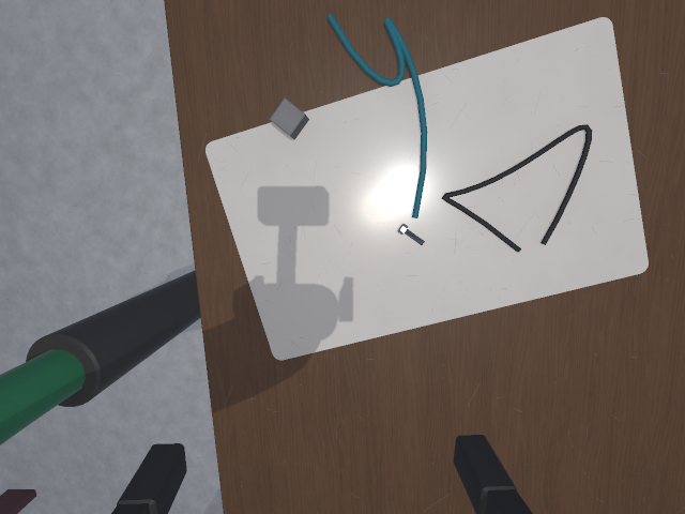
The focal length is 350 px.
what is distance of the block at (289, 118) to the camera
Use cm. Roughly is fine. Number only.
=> 33
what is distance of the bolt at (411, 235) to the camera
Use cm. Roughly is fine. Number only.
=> 36
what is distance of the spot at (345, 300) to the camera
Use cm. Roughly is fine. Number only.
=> 38
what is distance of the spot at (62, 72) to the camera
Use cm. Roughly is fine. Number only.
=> 127
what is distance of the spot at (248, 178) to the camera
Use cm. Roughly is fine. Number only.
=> 37
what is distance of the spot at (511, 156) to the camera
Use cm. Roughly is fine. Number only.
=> 35
